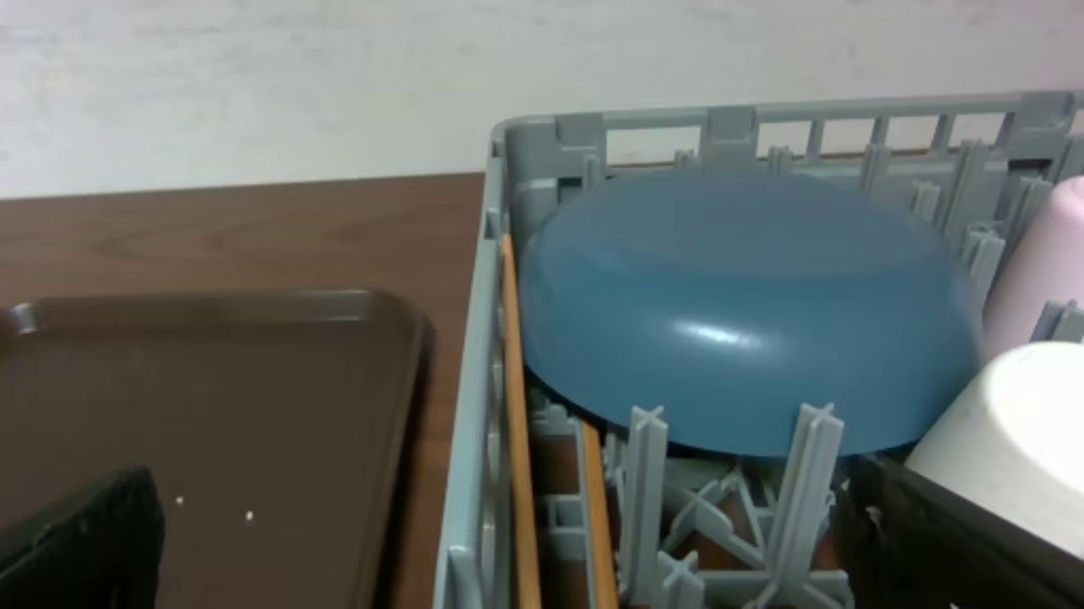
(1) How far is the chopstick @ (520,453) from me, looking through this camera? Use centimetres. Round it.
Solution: 25 centimetres or so.
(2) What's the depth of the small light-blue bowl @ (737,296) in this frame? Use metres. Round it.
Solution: Depth: 0.24 metres.
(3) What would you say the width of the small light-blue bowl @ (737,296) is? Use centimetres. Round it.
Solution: Just about 17 centimetres.
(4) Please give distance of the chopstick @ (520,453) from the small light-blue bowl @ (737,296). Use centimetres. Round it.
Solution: It's about 9 centimetres.
